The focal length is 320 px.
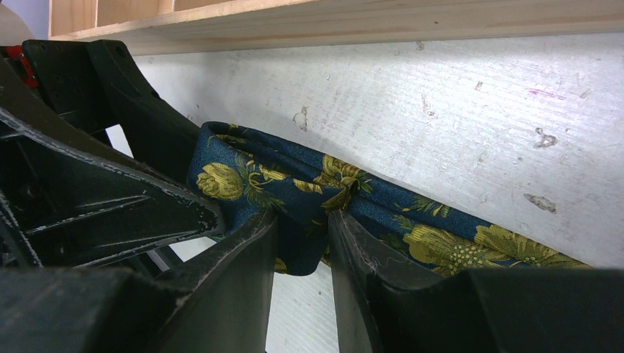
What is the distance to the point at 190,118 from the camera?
252mm

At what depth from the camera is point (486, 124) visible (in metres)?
0.131

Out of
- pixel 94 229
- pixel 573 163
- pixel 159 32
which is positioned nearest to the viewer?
pixel 573 163

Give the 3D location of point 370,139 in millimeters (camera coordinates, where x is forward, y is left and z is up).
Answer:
(162, -31, 19)

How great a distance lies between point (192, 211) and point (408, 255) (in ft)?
0.323

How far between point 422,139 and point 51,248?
17.2cm

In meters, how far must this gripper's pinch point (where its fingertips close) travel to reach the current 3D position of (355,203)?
0.026

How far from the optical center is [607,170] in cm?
10.9

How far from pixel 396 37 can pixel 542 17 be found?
0.058m

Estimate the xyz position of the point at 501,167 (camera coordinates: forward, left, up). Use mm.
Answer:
(128, -77, 4)

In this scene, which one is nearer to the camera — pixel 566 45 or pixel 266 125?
pixel 566 45

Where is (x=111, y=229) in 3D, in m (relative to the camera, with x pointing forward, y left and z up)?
(0.145, 0.091, -0.024)

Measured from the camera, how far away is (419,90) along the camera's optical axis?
14.7 centimetres

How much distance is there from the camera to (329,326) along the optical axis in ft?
0.583

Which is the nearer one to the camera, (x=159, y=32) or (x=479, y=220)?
(x=479, y=220)

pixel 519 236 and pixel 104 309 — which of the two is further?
pixel 519 236

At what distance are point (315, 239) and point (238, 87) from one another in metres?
0.127

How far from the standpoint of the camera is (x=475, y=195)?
0.133m

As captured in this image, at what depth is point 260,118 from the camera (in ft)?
0.680

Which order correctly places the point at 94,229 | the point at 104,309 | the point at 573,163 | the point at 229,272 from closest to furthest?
the point at 104,309 < the point at 229,272 < the point at 573,163 < the point at 94,229

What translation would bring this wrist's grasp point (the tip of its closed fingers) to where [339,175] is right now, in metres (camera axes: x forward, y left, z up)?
(0.016, -0.019, 0.019)

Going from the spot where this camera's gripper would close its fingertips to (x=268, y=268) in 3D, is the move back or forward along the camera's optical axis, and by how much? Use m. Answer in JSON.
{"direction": "back", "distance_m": 0.032}

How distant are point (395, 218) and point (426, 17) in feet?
0.273

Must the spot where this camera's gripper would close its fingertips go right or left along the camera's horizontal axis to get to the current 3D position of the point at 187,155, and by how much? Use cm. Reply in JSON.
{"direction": "left", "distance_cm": 6.5}

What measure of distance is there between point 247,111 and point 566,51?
16.8 cm

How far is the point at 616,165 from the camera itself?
0.354 feet

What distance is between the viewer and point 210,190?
6.03 inches
